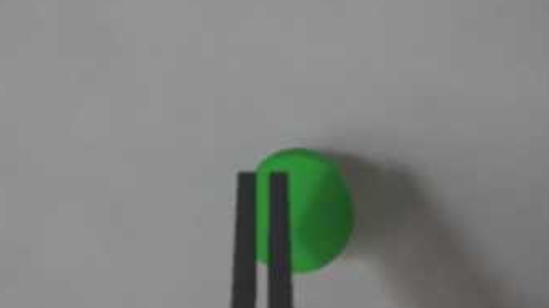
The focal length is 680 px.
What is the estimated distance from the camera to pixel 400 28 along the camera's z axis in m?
0.15

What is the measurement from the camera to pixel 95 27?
152mm

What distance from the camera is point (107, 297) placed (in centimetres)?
15.7

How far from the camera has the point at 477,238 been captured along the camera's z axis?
15.1 cm

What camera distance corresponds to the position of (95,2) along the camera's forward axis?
15.2cm

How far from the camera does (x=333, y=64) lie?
0.15 metres

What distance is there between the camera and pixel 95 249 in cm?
15.6

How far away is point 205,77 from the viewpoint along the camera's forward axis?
152 millimetres

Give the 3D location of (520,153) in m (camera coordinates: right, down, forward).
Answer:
(0.054, 0.000, 0.149)

